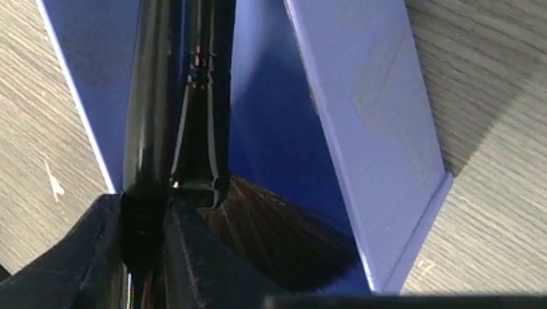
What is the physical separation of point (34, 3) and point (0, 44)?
3.9 cm

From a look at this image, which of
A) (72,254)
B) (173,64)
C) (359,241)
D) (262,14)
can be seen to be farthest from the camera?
(262,14)

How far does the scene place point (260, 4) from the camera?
0.646ft

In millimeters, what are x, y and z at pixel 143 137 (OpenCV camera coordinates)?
(-29, -4, 128)

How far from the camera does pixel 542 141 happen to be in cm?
18.1

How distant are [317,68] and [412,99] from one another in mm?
55

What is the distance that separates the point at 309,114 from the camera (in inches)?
8.05

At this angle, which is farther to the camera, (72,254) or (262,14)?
(262,14)

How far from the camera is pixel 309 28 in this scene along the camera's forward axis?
0.429ft

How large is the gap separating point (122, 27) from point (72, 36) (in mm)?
20

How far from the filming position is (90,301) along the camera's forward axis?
81mm

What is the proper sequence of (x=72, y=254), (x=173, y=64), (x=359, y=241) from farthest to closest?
1. (x=359, y=241)
2. (x=173, y=64)
3. (x=72, y=254)

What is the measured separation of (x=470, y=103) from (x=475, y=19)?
25 mm

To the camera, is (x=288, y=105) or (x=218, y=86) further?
(x=288, y=105)

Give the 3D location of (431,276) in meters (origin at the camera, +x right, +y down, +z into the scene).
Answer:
(0.052, 0.042, 0.215)

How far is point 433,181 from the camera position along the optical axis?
0.618 ft

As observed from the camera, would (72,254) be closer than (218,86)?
Yes

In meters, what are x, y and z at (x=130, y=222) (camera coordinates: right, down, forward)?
(-0.032, 0.015, 0.127)

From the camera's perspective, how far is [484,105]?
0.603 ft

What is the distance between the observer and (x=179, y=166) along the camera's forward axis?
14.2 cm

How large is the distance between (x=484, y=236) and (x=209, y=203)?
0.099 m

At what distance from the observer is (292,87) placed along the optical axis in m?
0.204

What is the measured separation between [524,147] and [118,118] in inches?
4.65
